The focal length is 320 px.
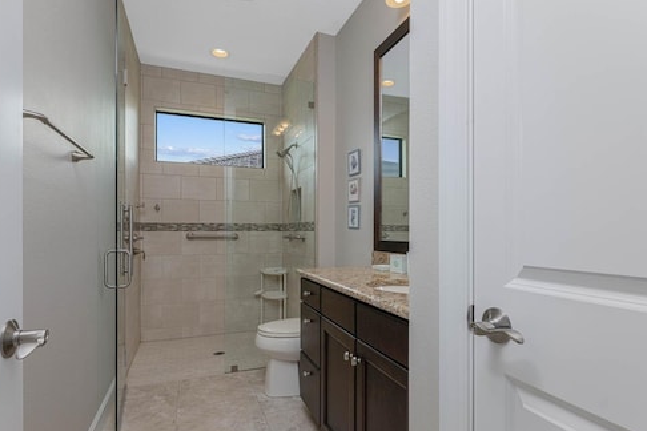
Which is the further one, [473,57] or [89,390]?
[89,390]

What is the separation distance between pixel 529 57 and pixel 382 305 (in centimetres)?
77

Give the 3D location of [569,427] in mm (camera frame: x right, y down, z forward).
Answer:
(448, 394, 604)

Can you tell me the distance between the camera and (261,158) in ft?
10.2

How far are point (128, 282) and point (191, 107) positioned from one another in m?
2.06

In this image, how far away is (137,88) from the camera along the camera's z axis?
3.00m

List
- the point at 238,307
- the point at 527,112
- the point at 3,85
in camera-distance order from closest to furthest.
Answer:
the point at 3,85, the point at 527,112, the point at 238,307

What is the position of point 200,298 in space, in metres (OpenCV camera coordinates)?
(-1.37, 0.92, 3.39)

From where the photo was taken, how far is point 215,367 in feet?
8.64

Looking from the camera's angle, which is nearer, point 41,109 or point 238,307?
point 41,109

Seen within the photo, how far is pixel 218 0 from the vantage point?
2.34 metres

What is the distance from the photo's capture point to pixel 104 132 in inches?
76.6

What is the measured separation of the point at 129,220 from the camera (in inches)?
85.4

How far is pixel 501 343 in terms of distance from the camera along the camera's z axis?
717 mm

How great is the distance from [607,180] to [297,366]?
2.11 m

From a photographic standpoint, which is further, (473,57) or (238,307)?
(238,307)

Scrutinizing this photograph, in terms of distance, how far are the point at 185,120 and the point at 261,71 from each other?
0.96 metres

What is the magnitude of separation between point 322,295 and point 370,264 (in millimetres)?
596

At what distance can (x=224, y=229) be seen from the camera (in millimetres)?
3387

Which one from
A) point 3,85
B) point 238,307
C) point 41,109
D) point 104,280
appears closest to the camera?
point 3,85

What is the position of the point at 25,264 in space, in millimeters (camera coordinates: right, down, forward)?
(-971, 159, 965)

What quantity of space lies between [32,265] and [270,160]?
2.26m

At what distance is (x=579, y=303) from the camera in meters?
0.60
